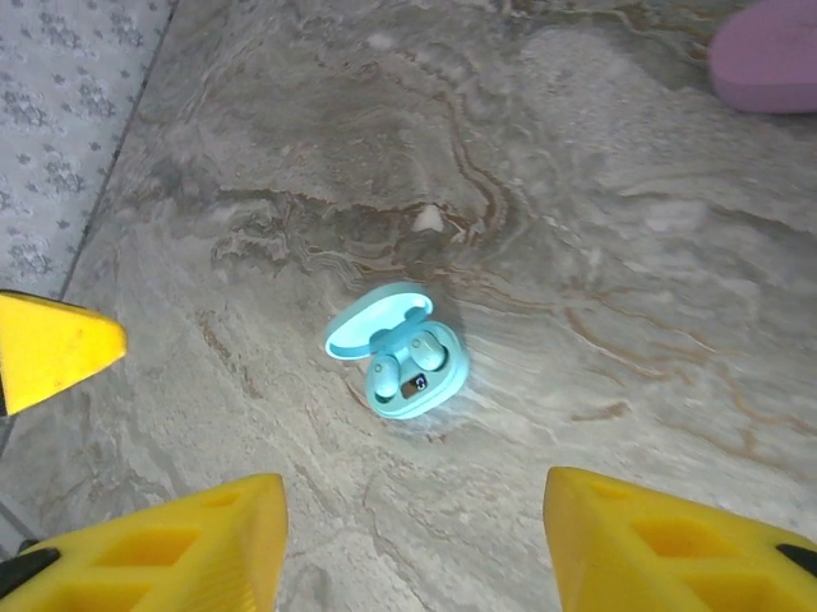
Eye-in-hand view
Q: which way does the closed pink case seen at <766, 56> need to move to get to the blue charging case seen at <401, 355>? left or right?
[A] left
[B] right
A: A
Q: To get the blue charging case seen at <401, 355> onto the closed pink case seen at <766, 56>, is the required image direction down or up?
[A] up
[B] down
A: A
